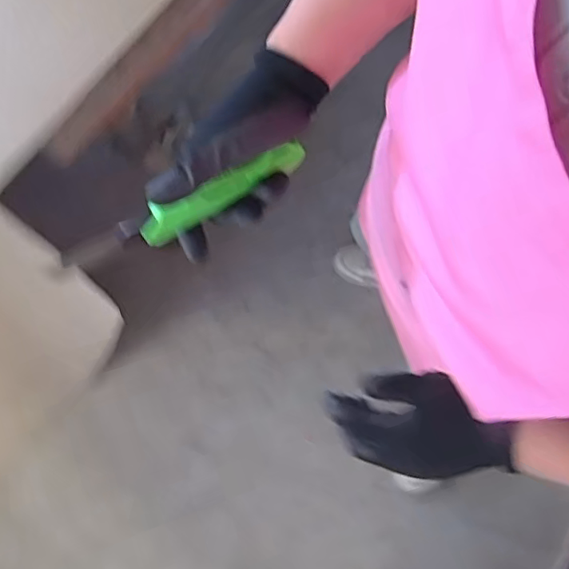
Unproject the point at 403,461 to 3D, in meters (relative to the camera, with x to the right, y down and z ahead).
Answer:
(0.092, 0.136, 0.439)

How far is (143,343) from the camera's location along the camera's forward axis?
129.3 centimetres

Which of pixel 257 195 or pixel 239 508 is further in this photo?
pixel 239 508

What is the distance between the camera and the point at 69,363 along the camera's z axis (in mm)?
1288

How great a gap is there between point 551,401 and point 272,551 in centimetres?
109.6

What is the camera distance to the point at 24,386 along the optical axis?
52.32 inches

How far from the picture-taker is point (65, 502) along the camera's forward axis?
1285 millimetres

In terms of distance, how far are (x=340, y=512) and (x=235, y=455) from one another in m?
0.262

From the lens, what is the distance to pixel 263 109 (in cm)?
38.5

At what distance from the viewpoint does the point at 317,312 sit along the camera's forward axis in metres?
1.361

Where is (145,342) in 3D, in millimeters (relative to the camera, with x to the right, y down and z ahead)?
(-315, 131, 1294)

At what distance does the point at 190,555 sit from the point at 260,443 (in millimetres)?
281

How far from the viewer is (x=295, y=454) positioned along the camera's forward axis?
50.78 inches

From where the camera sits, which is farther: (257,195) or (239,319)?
(239,319)

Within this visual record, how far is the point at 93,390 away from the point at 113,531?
0.310 metres

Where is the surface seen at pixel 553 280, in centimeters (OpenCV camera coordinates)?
(11.5, -0.2, 24.5)

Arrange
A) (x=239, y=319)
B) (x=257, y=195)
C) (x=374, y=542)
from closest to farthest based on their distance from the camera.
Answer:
(x=257, y=195) → (x=374, y=542) → (x=239, y=319)

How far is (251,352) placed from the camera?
132.9 cm

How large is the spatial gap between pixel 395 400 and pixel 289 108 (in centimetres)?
23.6

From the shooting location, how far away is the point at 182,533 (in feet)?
4.128

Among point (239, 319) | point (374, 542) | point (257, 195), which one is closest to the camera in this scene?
point (257, 195)

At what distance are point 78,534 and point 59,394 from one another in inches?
12.21

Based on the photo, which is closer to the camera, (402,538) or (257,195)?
(257,195)
